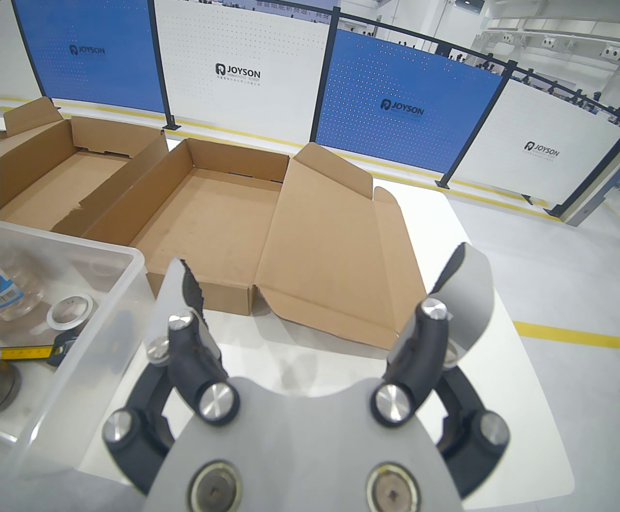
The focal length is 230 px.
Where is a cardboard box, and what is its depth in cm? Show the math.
Location: (326, 249)
Opposite edges: (97, 189), (415, 260)
Size in pixels = √((415 − 97)² + (260 − 189)²) = 326 px
Real size ≈ 52.7 cm
Distance from the camera = focal length × real size ÷ size in pixels = 230 × 52.7 ÷ 326 = 37.2 cm
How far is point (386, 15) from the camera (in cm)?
222.1
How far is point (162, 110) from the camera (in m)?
2.332
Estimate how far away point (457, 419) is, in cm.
6.8
